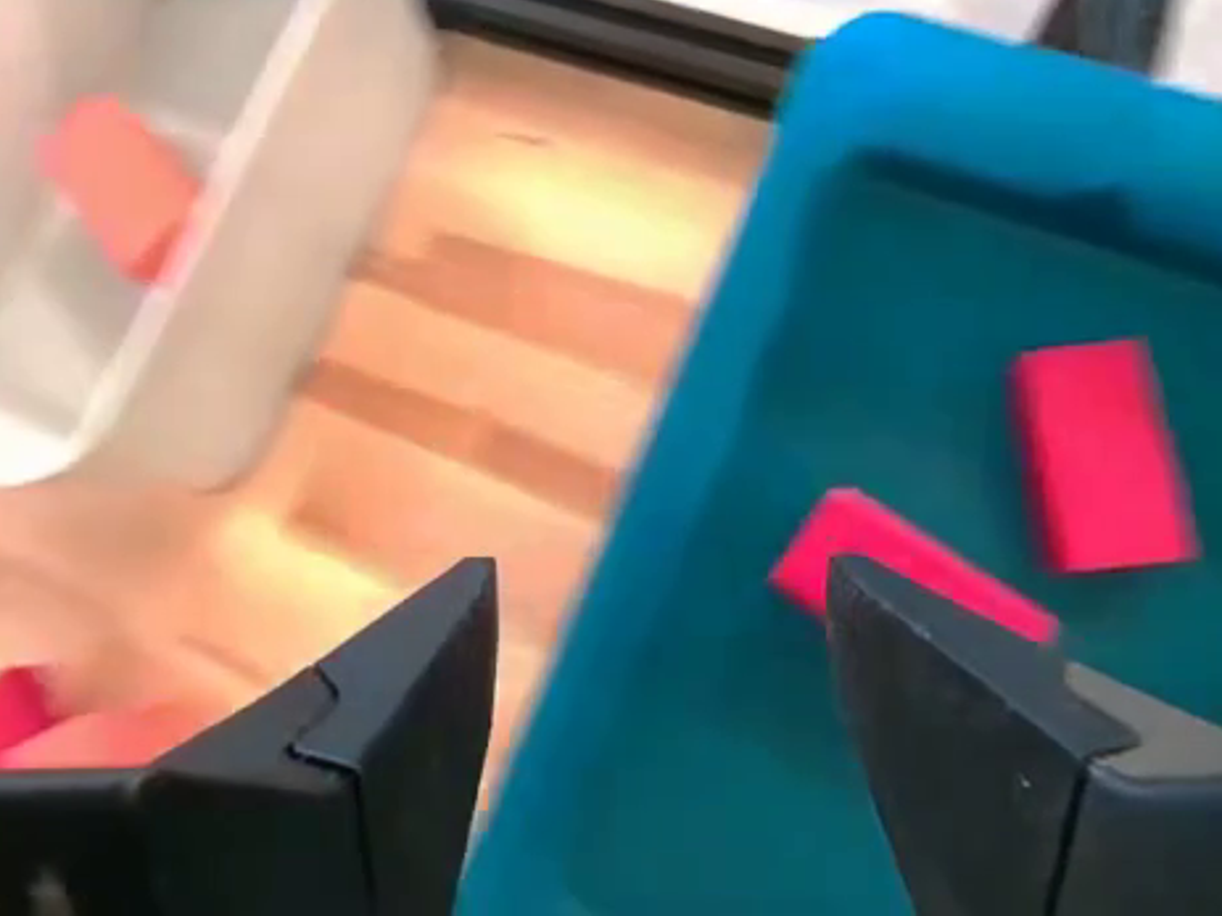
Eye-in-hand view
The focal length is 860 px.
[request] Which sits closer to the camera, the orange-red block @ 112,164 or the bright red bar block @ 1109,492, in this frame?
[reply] The bright red bar block
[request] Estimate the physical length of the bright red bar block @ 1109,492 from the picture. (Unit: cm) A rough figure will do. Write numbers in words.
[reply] Six centimetres
